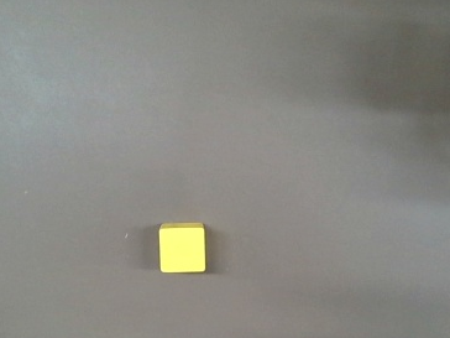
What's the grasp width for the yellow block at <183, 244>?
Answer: Approximately 5 centimeters.
